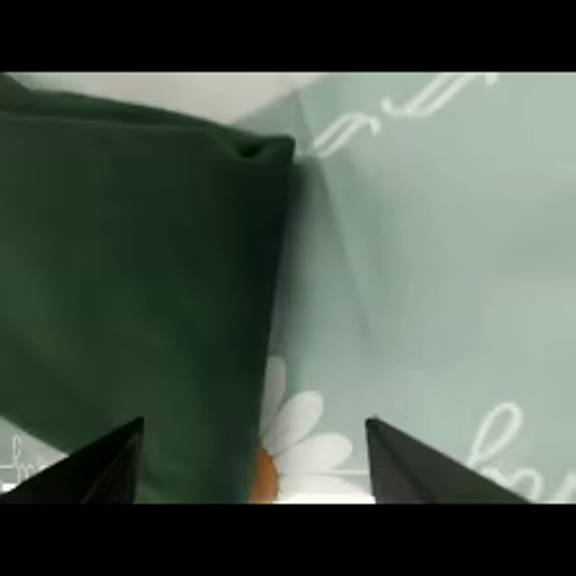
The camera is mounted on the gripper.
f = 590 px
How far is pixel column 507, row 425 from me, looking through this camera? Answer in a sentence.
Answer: Pixel column 507, row 425 lies at roughly 18.8 cm from the camera.
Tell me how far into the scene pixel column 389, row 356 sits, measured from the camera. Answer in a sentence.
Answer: The depth of pixel column 389, row 356 is 20.6 cm.
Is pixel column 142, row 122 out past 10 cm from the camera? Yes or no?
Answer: yes
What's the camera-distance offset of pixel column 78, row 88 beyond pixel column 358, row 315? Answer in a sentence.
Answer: Relative to pixel column 358, row 315, pixel column 78, row 88 is further back by 4.7 cm.
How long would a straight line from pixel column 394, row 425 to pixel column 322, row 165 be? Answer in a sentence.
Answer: The distance from pixel column 394, row 425 to pixel column 322, row 165 is 9.6 cm.
